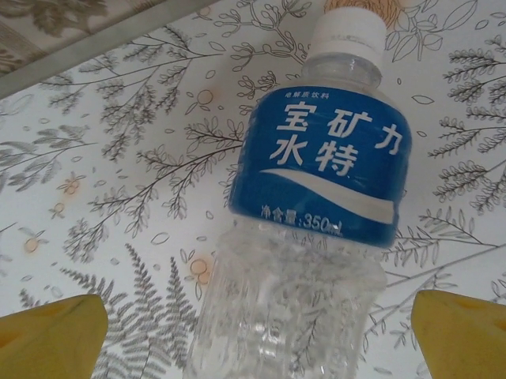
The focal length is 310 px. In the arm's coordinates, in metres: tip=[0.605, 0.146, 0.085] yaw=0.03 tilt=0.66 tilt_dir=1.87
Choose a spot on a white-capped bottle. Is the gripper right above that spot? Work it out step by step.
White-capped bottle: pixel (316, 174)
Where the gripper would land: (283, 284)
Gap right in the image ≈ 0.019 m
Gap up in the image ≈ 0.039 m
Image right, in the arm's axes = (cos(yaw), sin(yaw)) = (cos(0.03), sin(0.03)) = (1.000, 0.030)
Image up, in the arm's axes = (-sin(yaw), cos(yaw)) = (-0.030, 1.000)
Move = gap right × image right + gap up × image up = 0.019 × (1.000, 0.030) + 0.039 × (-0.030, 1.000) = (0.018, 0.040) m
Goal = tip + move = (0.605, 0.146) + (0.018, 0.040) = (0.623, 0.186) m
Distance to move = √(0.018² + 0.040²) = 0.044 m
Lined up (within 0.02 m)? 0.044 ≥ 0.02, so no
